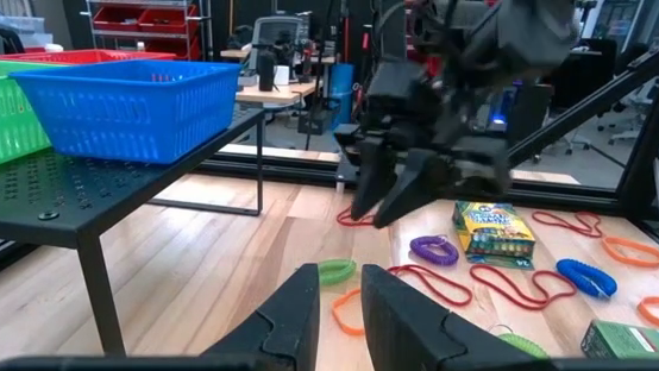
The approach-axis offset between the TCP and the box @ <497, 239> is 30.0cm.
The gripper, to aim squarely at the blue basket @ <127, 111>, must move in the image up.
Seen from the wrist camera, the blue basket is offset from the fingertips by 12.4cm left.
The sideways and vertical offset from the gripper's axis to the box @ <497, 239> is 20.3cm right and 11.5cm down.
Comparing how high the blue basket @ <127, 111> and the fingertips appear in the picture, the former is higher.
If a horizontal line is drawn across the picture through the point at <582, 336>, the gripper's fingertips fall above it.
